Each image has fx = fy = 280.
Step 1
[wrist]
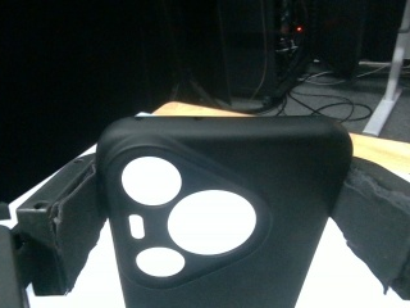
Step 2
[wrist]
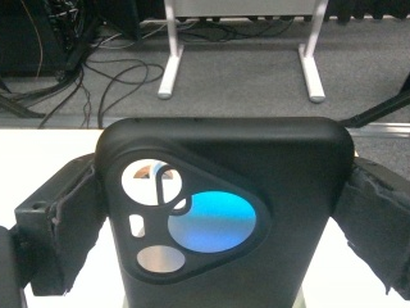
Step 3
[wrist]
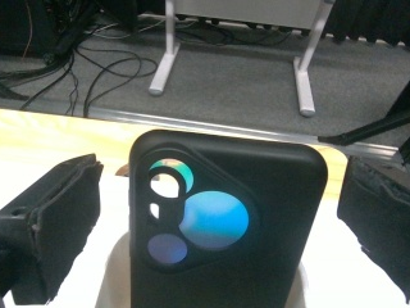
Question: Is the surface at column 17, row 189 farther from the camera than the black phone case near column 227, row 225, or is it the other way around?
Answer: The surface at column 17, row 189.

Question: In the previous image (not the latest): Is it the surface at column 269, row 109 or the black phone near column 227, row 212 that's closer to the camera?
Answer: The black phone near column 227, row 212.

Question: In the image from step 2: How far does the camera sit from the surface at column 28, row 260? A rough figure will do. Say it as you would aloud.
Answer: Six centimetres.

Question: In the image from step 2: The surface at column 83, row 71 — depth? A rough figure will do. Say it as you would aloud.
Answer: One hundred sixty-one centimetres.

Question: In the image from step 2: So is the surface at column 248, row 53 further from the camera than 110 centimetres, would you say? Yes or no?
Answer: Yes.

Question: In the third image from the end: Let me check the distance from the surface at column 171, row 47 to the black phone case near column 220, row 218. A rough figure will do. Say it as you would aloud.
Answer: One hundred fifty-three centimetres.

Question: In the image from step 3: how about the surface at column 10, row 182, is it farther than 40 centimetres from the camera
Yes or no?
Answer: No.

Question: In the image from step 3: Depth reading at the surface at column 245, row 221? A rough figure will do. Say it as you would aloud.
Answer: Twelve centimetres.

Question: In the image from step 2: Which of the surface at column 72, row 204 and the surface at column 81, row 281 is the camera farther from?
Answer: The surface at column 81, row 281.

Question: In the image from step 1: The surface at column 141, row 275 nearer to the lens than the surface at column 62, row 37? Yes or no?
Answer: Yes.

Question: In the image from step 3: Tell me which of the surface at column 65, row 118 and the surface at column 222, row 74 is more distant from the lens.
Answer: The surface at column 222, row 74.

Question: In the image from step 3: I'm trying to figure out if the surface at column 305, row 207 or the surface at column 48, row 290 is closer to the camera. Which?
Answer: The surface at column 48, row 290.

